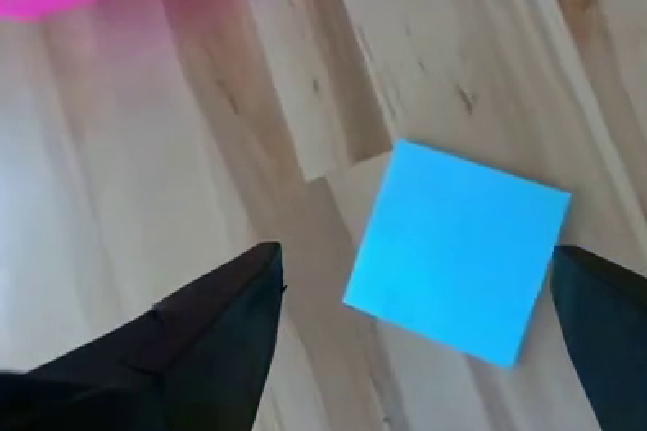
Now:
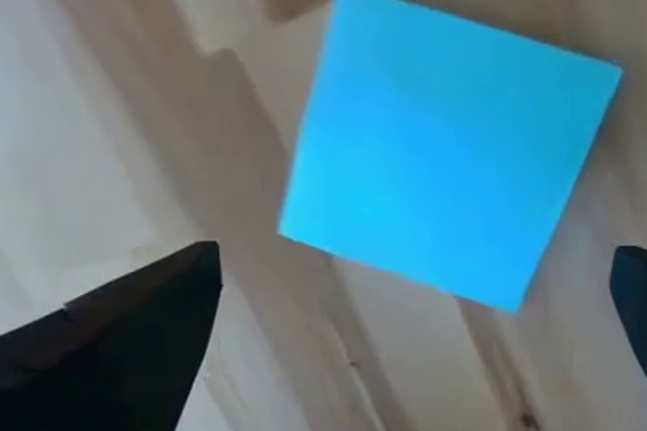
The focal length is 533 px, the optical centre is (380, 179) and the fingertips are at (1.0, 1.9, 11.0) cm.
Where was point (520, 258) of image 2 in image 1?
[510, 322]
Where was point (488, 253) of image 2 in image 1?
[488, 318]
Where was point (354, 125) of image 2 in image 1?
[402, 227]
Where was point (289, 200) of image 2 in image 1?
[351, 279]
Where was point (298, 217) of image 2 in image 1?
[358, 291]
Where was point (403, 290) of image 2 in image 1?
[427, 353]
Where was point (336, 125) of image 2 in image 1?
[390, 229]
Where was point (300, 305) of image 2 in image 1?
[350, 366]
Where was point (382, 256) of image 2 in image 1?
[414, 319]
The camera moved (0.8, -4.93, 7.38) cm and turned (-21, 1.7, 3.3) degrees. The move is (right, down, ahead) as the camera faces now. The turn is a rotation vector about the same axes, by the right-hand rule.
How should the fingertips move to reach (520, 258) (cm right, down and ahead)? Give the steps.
Match in image 1: (510, 322)
Lens distortion: small
With the camera's turn undone = (510, 322) rotated by (21, -1.7, -3.3) degrees = (492, 116)
Parallax in y = 116 - 258 = -142 px
Pixels from centre = 116 - 179 = -63 px
Depth = (focal length * move down - pixels from centre * move ahead) / parallax = (533 * (-4.93) - (-63) * 7.38) / (-142) = (-2627.69 - (-464.94)) / (-142) = -2162.75 / (-142) = 15.2 cm
Right of the camera = (x - centre x) * depth / focal length = (520 - 380) * 15.2 / 533 = 4.0 cm
Down from the camera = (y - centre y) * depth / focal length = (258 - 179) * 15.2 / 533 = 2.3 cm
From the fingertips = (right, down, depth) - fingertips = (4.0, 2.3, 15.2) - (1.0, 1.9, 11.0) = (3.0, 0.4, 4.2) cm
Would closing now pinch that exact spot? no
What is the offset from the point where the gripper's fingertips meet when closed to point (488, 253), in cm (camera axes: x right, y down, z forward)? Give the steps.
Match in image 1: (488, 318)
Lens distortion: small
With the camera's turn undone = (488, 318) rotated by (21, -1.7, -3.3) degrees = (471, 113)
Parallax in y = 113 - 253 = -140 px
Pixels from centre = 113 - 179 = -66 px
Depth = (focal length * move down - pixels from centre * move ahead) / parallax = (533 * (-4.93) - (-66) * 7.38) / (-140) = (-2627.69 - (-487.08)) / (-140) = -2140.61 / (-140) = 15.3 cm
Right of the camera = (x - centre x) * depth / focal length = (488 - 380) * 15.3 / 533 = 3.1 cm
Down from the camera = (y - centre y) * depth / focal length = (253 - 179) * 15.3 / 533 = 2.1 cm
From the fingertips = (right, down, depth) - fingertips = (3.1, 2.1, 15.3) - (1.0, 1.9, 11.0) = (2.1, 0.2, 4.3) cm
Would closing now pinch that exact spot? no
